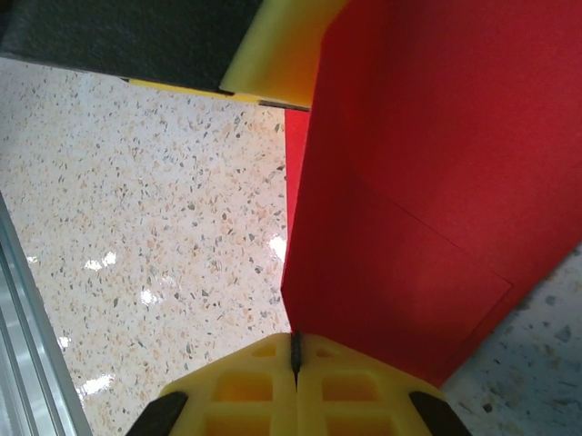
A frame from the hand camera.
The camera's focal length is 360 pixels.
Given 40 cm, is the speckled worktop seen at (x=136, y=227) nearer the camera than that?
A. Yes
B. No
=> A.
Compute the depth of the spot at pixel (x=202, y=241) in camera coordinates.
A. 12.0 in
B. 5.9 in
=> B.
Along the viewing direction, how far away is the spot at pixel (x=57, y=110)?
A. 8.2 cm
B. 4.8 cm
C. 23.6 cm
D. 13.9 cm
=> C.
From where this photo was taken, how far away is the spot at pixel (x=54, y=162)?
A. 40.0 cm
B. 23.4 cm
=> B.
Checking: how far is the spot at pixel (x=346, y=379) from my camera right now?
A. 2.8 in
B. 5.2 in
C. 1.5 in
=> A.
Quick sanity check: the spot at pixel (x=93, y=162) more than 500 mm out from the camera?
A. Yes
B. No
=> B.
